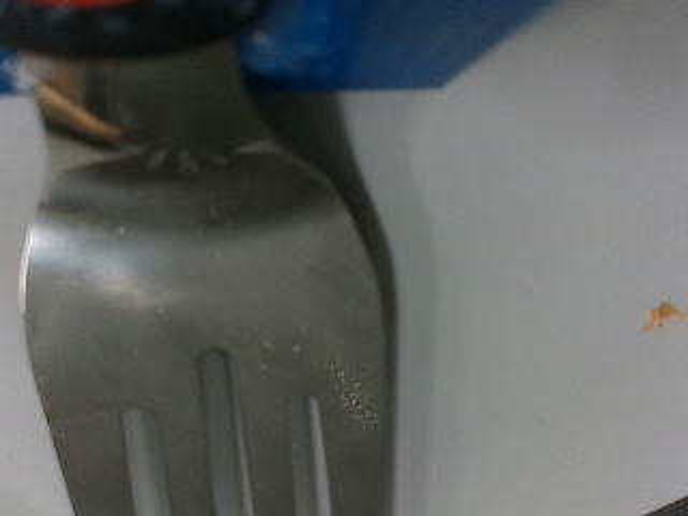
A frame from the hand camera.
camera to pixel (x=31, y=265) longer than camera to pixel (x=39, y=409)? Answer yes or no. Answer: no
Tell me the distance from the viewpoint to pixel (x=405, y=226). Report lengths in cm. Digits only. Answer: 8.5
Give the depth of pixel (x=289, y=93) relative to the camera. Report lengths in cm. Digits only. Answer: 7.5
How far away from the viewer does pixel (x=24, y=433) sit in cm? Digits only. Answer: 9.3
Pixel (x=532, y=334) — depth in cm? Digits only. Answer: 9.5
